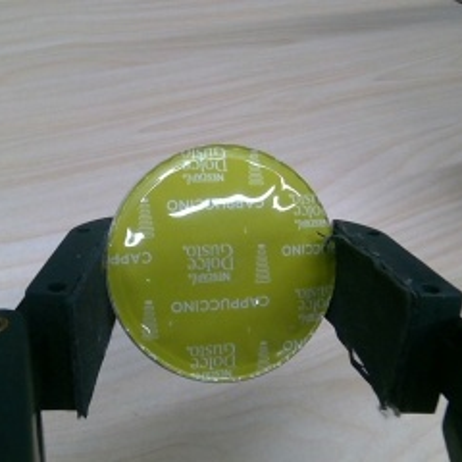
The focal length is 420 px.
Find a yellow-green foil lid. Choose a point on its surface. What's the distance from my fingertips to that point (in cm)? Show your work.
Where the fingertips would meet: pixel (224, 258), depth ~ 11.4 cm
Yellow-green foil lid: pixel (220, 264), depth ~ 8.2 cm
Ahead = object depth - fingertip depth = 8.2 - 11.4 = -3.2 cm
Right of the fingertips ~ -0.3 cm
Down from the fingertips ~ -0.1 cm
Straight-line distance = sqrt(ahead**2 + right**2 + down**2) = sqrt((-3.2)**2 + (-0.3)**2 + (-0.1)**2) = 3.2 cm
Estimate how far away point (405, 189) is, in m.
0.245
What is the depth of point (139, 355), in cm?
17.8
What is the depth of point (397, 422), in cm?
17.2
